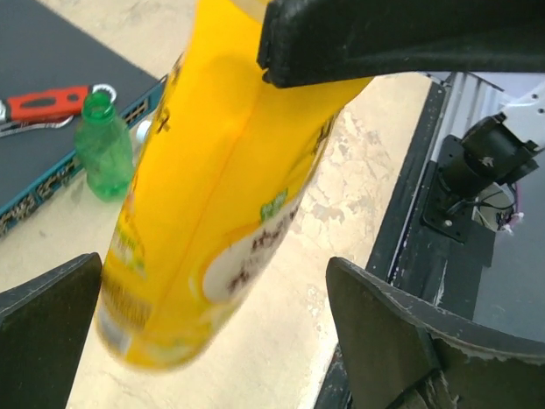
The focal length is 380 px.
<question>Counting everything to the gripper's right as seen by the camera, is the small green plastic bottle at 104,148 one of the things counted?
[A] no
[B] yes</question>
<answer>[A]</answer>
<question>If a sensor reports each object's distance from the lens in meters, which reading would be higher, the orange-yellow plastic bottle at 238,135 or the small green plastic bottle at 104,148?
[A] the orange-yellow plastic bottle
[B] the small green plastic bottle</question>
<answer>[B]</answer>
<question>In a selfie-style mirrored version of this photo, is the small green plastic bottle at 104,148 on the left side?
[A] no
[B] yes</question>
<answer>[A]</answer>
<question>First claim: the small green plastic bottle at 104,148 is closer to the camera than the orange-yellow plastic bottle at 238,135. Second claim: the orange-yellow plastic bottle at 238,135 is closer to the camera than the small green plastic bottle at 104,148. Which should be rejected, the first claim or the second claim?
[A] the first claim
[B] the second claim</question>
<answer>[A]</answer>
